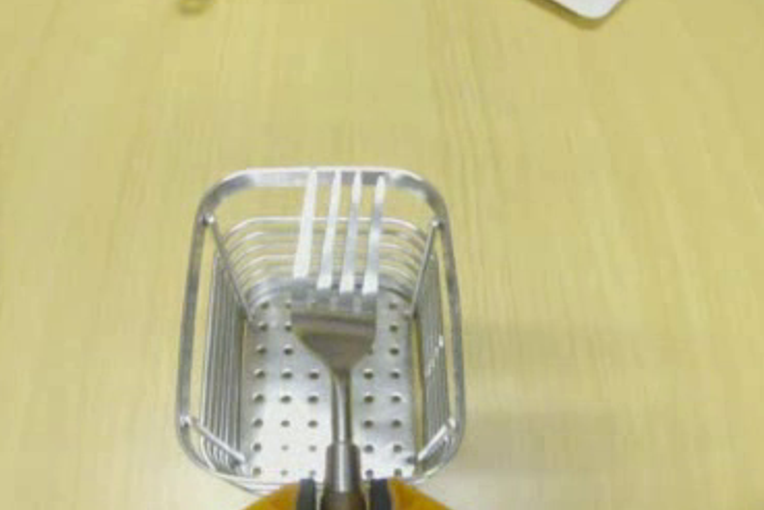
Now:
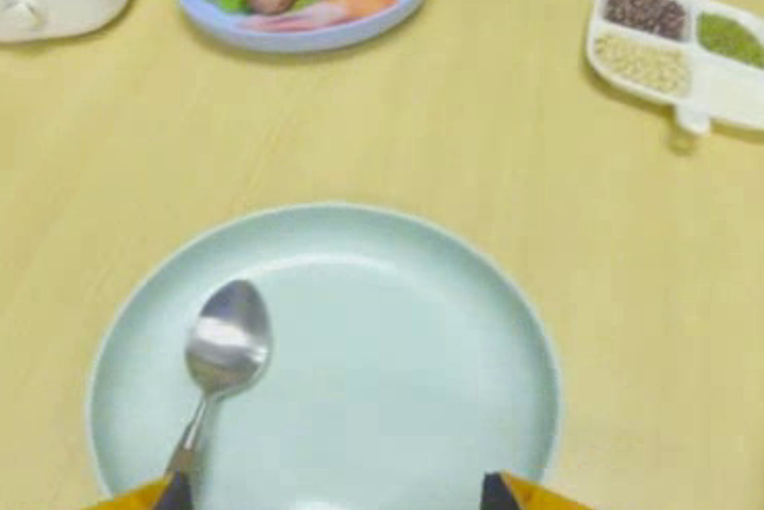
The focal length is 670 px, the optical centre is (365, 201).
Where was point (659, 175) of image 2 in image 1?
[160, 37]
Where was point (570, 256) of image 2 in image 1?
[43, 133]
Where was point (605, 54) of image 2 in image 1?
out of view
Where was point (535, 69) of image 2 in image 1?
out of view
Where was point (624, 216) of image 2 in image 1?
[107, 86]
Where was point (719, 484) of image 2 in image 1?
[170, 344]
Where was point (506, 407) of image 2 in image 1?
out of view
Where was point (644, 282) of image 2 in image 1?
[111, 144]
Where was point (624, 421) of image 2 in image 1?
[65, 283]
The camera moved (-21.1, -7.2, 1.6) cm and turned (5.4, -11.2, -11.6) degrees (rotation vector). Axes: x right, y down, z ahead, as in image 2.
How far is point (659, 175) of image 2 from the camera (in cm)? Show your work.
In image 1: (160, 37)
Lens distortion: too large to triangulate
Estimated depth ≈ 39.1 cm
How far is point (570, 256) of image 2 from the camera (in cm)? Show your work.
In image 1: (43, 133)
Lens distortion: too large to triangulate
Estimated depth ≈ 35.2 cm
